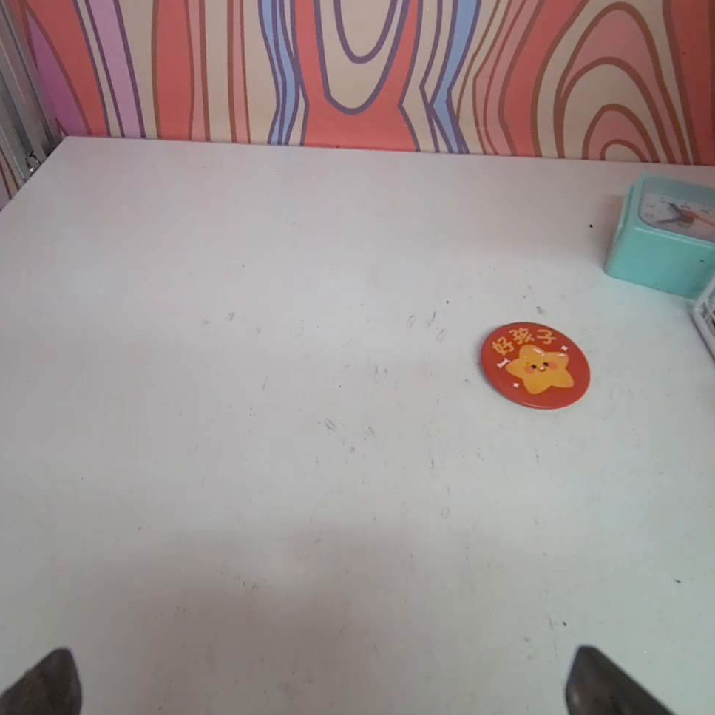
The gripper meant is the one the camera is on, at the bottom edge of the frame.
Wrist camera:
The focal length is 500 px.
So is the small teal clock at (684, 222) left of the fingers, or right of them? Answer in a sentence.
The answer is right.

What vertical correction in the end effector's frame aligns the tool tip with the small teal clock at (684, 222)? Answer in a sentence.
Go 4.8 centimetres up.

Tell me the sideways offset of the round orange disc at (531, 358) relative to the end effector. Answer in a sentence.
That's 10.3 centimetres right.

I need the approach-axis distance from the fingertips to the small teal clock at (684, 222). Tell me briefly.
Approx. 20.7 centimetres.

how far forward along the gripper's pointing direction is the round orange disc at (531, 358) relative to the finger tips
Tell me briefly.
Approximately 15.6 centimetres.

